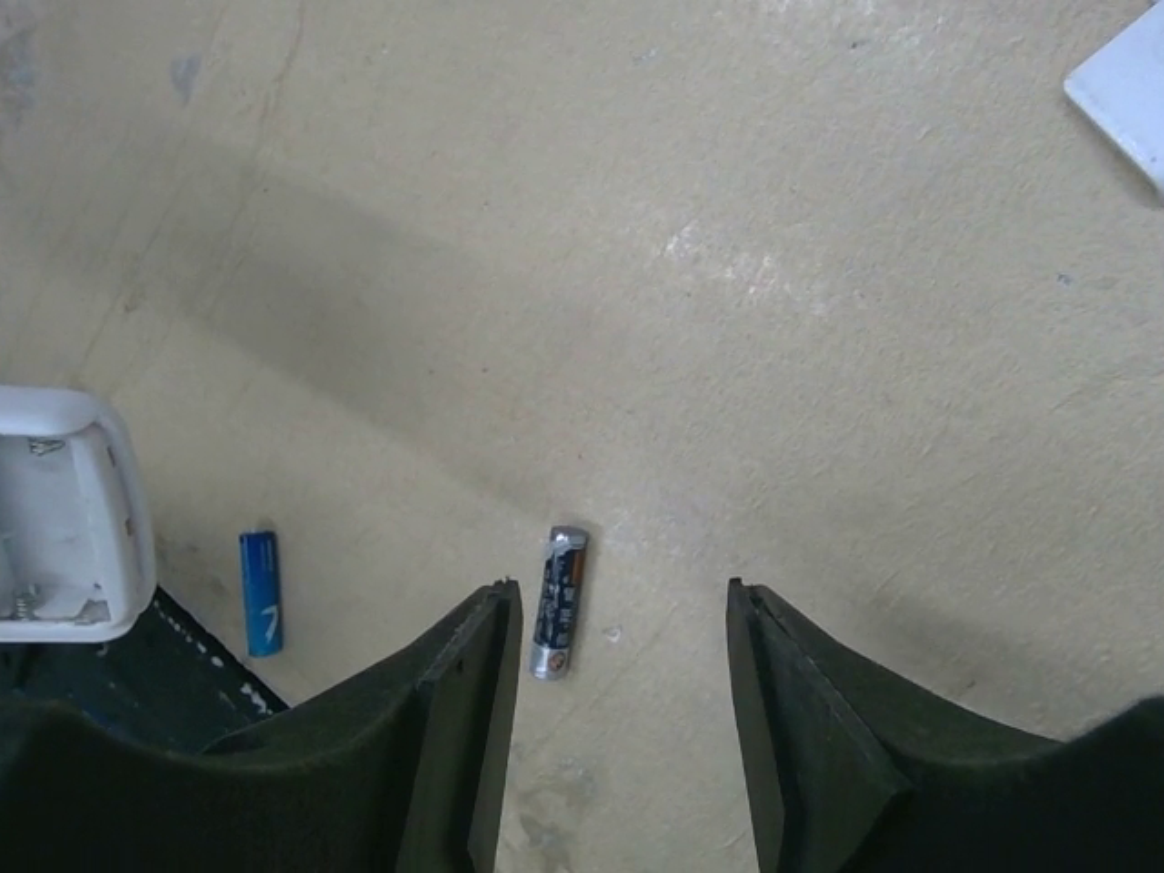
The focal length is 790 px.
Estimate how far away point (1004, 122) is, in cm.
17.0
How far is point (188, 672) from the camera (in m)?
0.295
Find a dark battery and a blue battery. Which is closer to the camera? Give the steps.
Dark battery: pixel (570, 537), depth ≈ 21.2 cm
Blue battery: pixel (259, 544), depth ≈ 26.7 cm
Compare the depths: 21.2 < 26.7
Closer: dark battery
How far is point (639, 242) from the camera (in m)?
0.209
